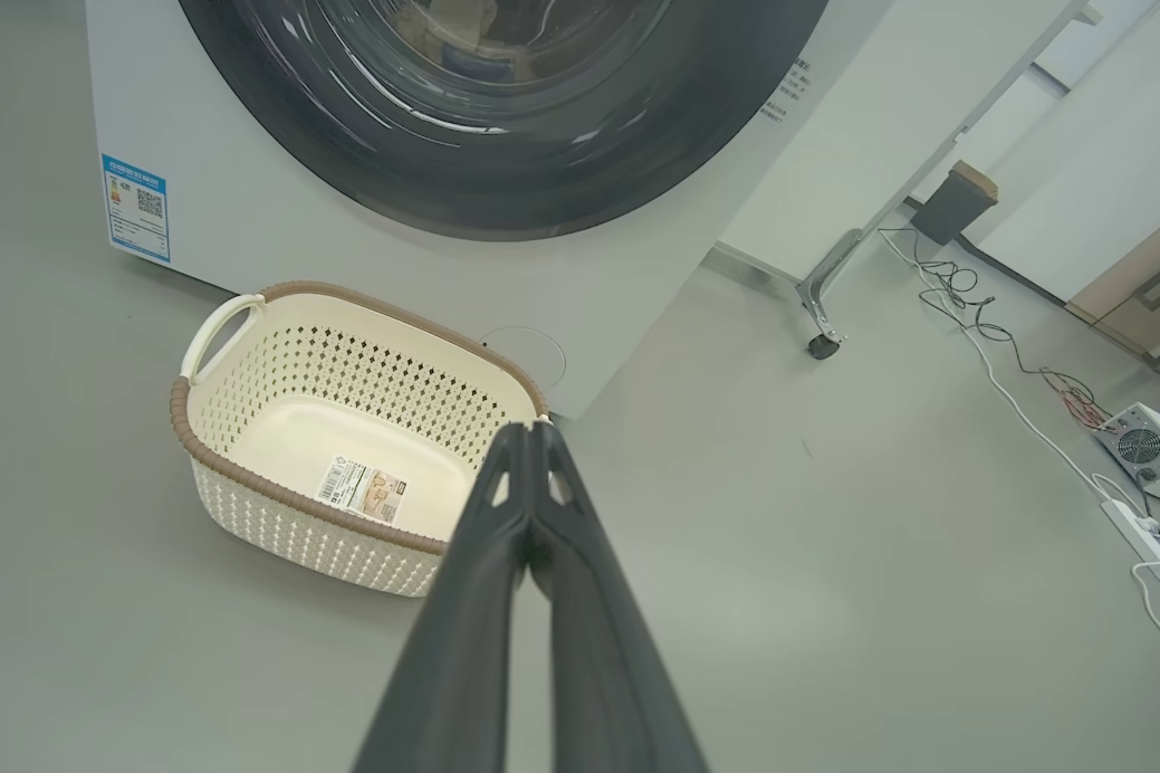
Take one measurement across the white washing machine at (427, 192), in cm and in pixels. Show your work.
True size ≈ 63.5 cm
Endpoints: (106, 192), (749, 192)
Size in pixels = 749 - 106 = 643 px
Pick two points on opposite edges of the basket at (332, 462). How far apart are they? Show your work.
True size ≈ 24.2 cm
Endpoints: (291, 560), (398, 309)
Size in pixels = √((398 - 291)² + (560 - 309)²) = 273 px
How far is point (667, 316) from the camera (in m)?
1.052
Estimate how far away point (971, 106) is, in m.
1.019
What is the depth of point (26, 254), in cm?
57.5
